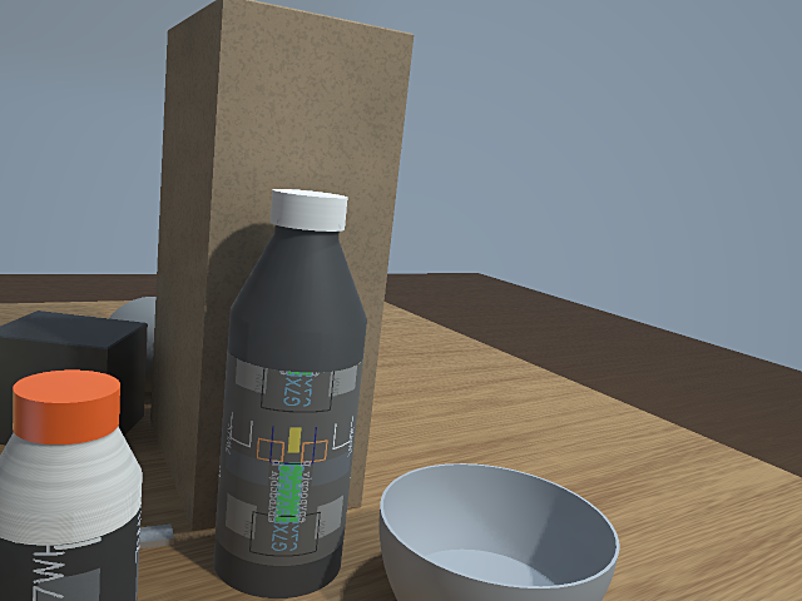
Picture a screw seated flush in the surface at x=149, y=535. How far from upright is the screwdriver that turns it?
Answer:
2°
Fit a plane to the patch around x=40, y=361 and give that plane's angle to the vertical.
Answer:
0°
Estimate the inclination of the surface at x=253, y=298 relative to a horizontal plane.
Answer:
65°
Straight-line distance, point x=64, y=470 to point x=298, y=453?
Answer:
9 cm
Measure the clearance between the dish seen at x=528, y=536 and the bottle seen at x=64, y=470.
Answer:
9 cm
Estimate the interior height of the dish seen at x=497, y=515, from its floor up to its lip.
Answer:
4 cm
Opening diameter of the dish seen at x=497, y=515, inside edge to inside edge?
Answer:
10 cm
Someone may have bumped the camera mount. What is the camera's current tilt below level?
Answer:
12°
